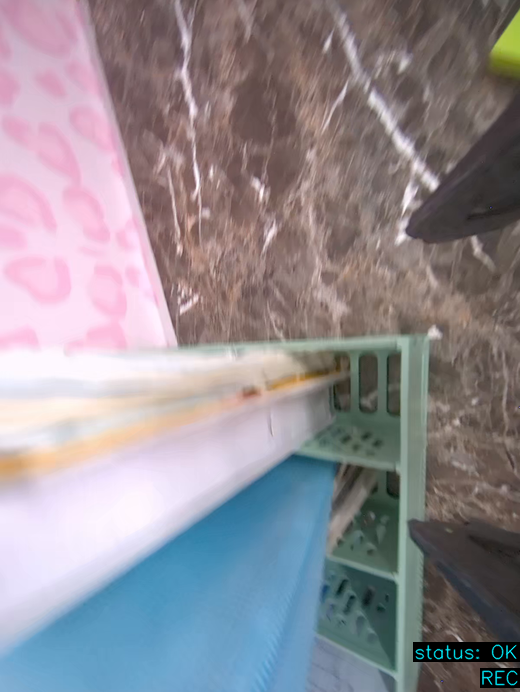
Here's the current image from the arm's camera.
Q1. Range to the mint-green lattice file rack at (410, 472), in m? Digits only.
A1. 0.19

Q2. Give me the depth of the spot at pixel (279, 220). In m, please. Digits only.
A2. 0.32

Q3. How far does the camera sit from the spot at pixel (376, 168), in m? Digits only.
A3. 0.27

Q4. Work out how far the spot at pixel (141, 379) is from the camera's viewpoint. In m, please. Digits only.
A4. 0.12

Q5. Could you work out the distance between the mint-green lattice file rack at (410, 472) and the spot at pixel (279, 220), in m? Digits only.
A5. 0.26

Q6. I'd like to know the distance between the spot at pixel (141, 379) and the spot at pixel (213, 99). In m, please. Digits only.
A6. 0.36

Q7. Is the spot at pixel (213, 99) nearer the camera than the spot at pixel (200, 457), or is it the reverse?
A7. spot at pixel (200, 457)

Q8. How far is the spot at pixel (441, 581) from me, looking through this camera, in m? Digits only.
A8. 0.25

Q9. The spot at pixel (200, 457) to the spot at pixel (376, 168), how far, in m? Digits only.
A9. 0.27

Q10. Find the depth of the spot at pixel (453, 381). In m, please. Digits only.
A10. 0.24

